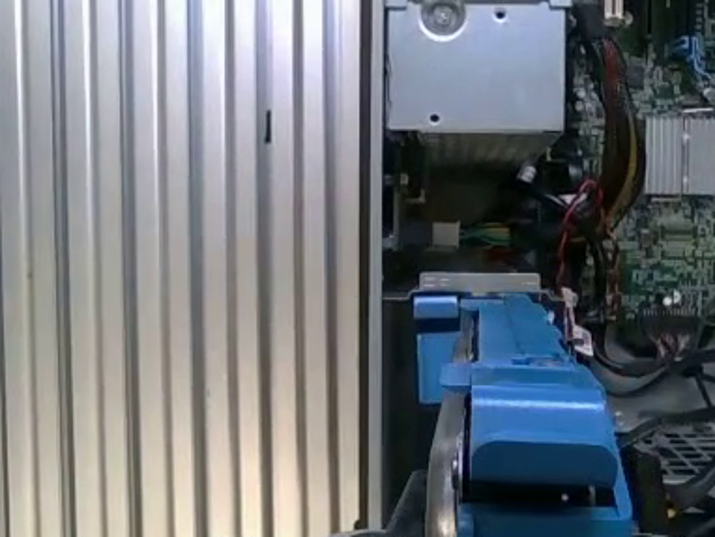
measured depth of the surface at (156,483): 44.2 centimeters.
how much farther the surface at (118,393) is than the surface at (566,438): 34.3 centimeters.
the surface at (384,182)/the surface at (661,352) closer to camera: The surface at (384,182).
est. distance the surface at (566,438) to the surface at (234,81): 37.4 centimeters.
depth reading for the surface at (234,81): 43.5 centimeters.
